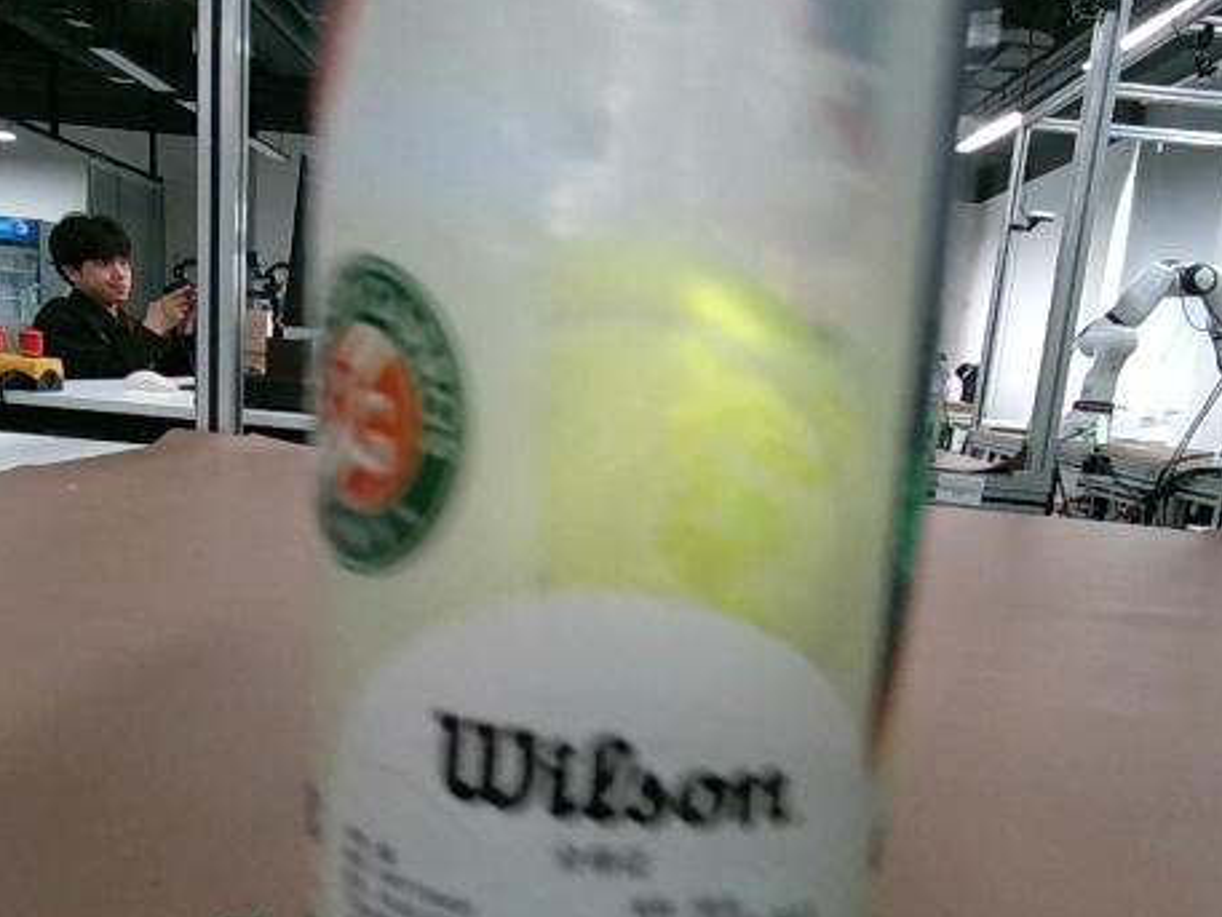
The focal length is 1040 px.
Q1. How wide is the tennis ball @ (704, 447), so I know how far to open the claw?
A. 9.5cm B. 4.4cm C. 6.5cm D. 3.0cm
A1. D.

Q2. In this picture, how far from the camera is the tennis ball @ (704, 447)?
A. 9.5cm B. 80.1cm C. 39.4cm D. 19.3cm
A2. A.

